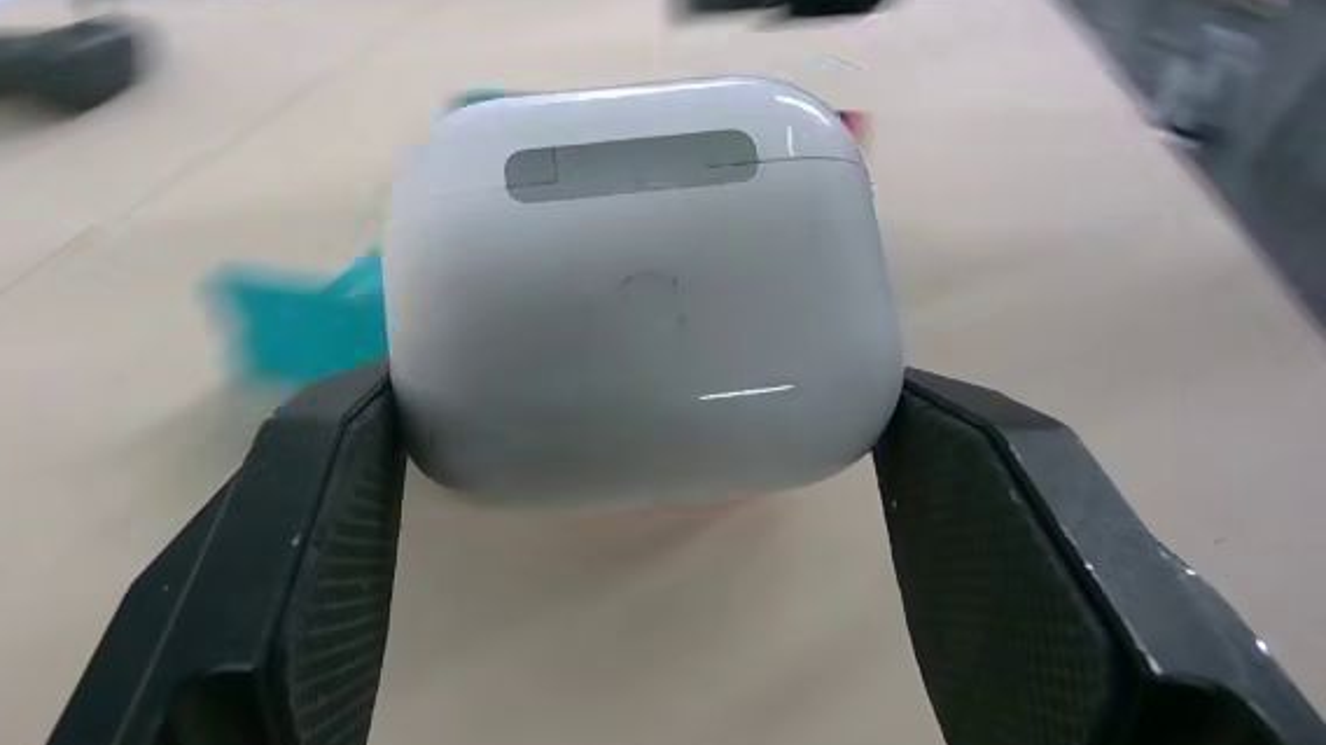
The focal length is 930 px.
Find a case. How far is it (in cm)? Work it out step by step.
Position in the image: (638, 272)
Edge pixels: (385, 318), (887, 275)
Size in pixels = √((887 − 385)² + (318 − 275)²) = 504 px
Real size ≈ 5.0 cm
Depth = focal length × real size / size in pixels = 930 × 5.0 / 504 = 9.2 cm
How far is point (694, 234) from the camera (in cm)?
8.8
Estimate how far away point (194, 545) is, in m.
0.065
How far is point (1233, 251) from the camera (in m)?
0.333
